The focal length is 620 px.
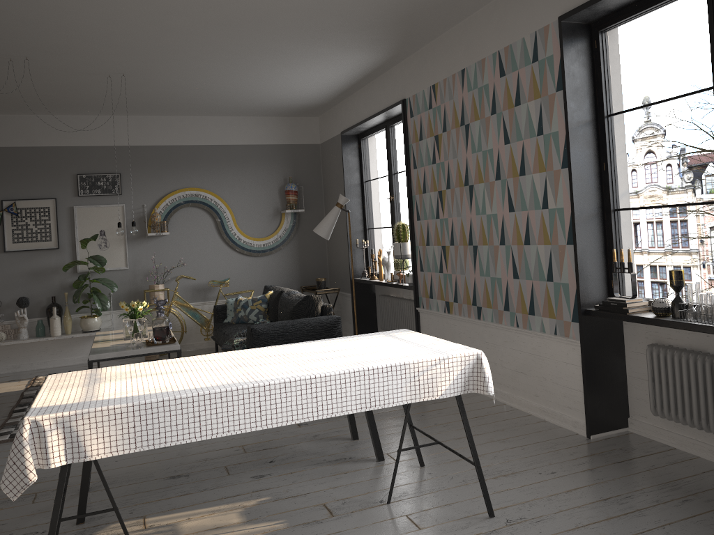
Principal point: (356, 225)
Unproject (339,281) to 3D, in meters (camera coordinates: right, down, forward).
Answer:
(-0.23, 0.74, 8.15)

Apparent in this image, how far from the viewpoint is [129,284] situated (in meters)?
7.64

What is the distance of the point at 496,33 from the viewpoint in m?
4.53

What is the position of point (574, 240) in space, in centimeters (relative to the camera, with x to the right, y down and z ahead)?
(135, 9, 381)

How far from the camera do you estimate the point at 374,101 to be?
6707 millimetres

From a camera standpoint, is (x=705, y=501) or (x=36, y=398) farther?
(x=705, y=501)

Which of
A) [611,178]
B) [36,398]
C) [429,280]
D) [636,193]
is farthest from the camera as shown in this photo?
[636,193]

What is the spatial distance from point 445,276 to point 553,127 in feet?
6.18

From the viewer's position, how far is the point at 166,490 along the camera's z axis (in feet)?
11.2

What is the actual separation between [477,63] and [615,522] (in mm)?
3295

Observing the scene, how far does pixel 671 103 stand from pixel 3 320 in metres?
41.8

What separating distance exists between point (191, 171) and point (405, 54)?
349cm

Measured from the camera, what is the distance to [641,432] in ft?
12.5

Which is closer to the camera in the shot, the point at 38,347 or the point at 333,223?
the point at 333,223

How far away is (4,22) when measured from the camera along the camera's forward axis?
4.35 metres

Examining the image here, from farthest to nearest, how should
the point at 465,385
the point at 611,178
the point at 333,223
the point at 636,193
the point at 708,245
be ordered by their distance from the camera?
the point at 636,193 > the point at 708,245 > the point at 333,223 > the point at 611,178 > the point at 465,385

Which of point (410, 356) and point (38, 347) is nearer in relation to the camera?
point (410, 356)

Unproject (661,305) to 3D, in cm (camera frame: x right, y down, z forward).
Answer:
(164, 43, 333)

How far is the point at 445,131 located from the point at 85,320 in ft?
15.6

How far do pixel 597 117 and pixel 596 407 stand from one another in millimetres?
1810

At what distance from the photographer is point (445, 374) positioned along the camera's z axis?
108 inches

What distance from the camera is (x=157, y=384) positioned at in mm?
2558

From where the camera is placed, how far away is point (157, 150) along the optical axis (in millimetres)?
7804
